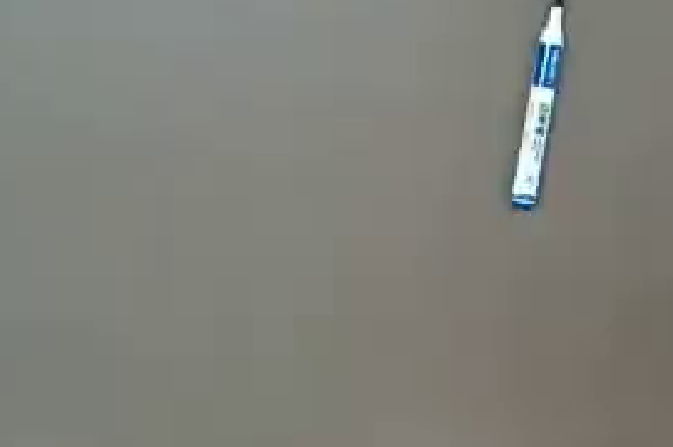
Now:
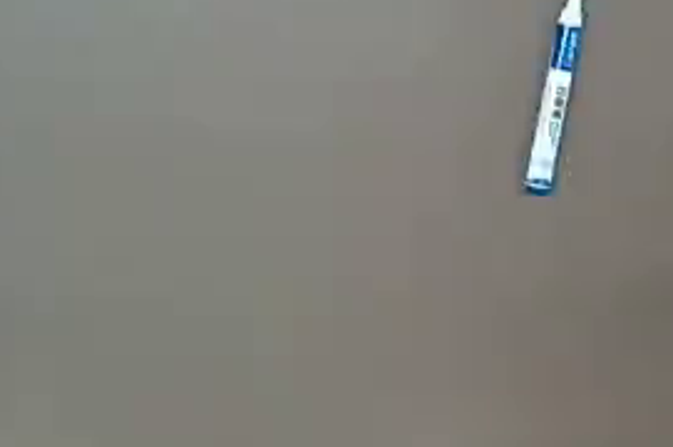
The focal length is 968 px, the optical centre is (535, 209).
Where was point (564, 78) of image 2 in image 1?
[547, 95]
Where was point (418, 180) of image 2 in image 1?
[406, 197]
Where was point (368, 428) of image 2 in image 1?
[362, 442]
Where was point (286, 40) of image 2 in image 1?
[276, 64]
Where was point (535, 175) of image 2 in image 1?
[520, 190]
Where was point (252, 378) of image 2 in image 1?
[247, 395]
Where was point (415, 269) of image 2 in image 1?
[406, 285]
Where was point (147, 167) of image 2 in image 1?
[143, 190]
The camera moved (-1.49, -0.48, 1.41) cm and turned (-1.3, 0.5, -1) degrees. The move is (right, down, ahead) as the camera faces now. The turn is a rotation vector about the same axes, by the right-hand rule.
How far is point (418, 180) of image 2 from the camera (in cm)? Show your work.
In image 1: (406, 197)
Lens distortion: small
With the camera's turn undone = (406, 197) rotated by (1.3, -0.5, 1) degrees = (398, 173)
Parallax in x = 398 − 418 = -20 px
Pixels from centre = 398 − 535 = -137 px
Depth = (focal length × move right − pixels from centre × move ahead) / parallax = (968 × (-1.49) − (-137) × 1.41) / (-20) = (-1442.32 − (-193.17)) / (-20) = -1249.15 / (-20) = 62.5 cm
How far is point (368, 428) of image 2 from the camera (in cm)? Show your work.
In image 1: (362, 442)
Lens distortion: small
With the camera's turn undone = (362, 442) rotated by (1.3, -0.5, 1) degrees = (350, 416)
Parallax in x = 350 − 368 = -18 px
Pixels from centre = 350 − 535 = -185 px
Depth = (focal length × move right − pixels from centre × move ahead) / parallax = (968 × (-1.49) − (-185) × 1.41) / (-18) = (-1442.32 − (-260.85)) / (-18) = -1181.47 / (-18) = 65.6 cm
